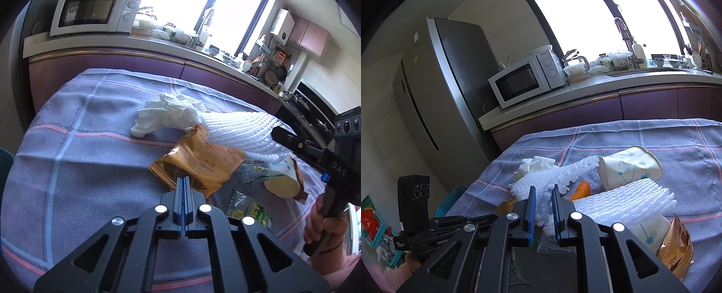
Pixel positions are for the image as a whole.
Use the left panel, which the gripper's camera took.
[INFO] the crumpled white tissue at x=166, y=115 depth estimate: 151 millimeters
[INFO] the grey-blue checked cloth at x=67, y=139 camera range: 116 millimeters
[INFO] the crumpled white tissue at x=166, y=115 ↔ the grey-blue checked cloth at x=67, y=139 distance: 119 millimeters
[INFO] the golden-brown snack wrapper at x=203, y=162 observed depth: 133 millimeters
[INFO] deeper object, the spot at x=126, y=157 vs the spot at x=113, y=89: The spot at x=113, y=89
